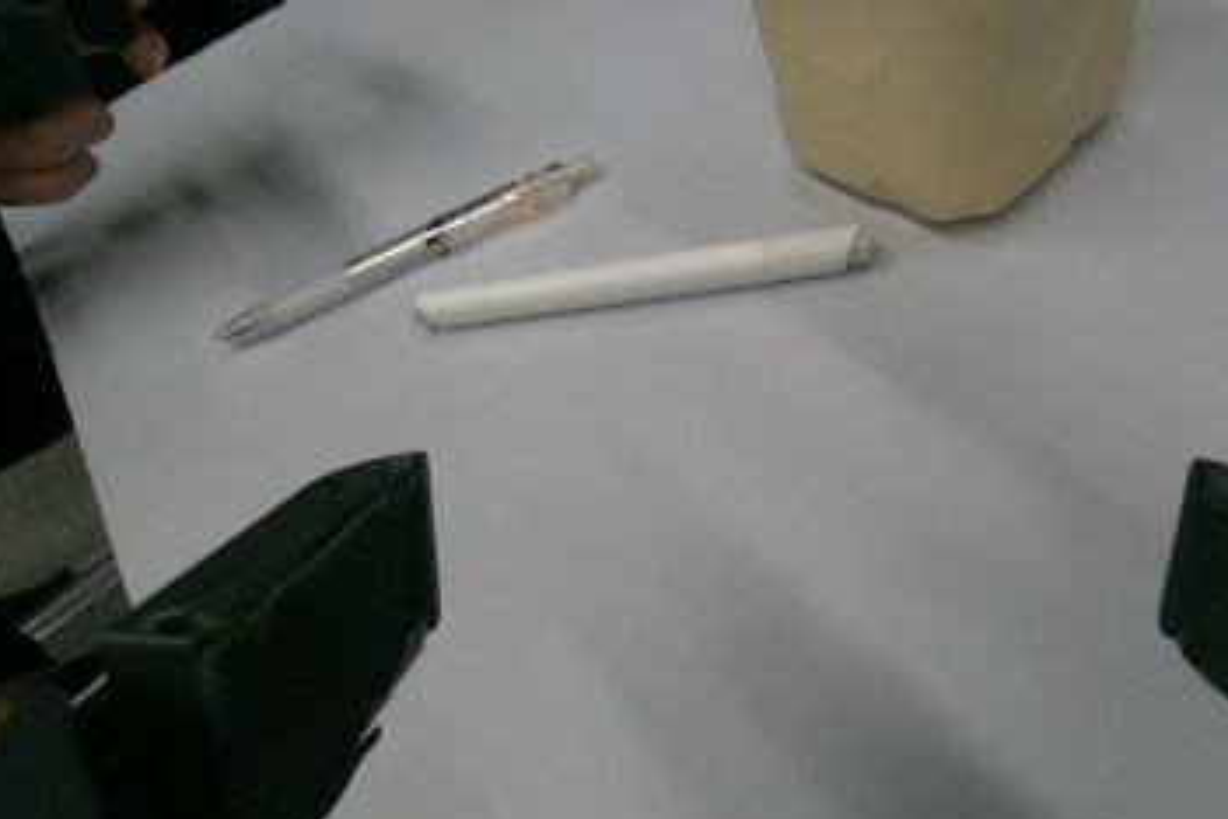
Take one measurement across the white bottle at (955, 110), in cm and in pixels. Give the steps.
Actual span ≈ 9.1 cm
Edges: (778, 110), (1107, 110)
Span in the image = 1107 − 778 = 329 px
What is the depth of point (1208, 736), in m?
0.130
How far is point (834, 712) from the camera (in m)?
0.149
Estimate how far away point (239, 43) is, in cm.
46.2
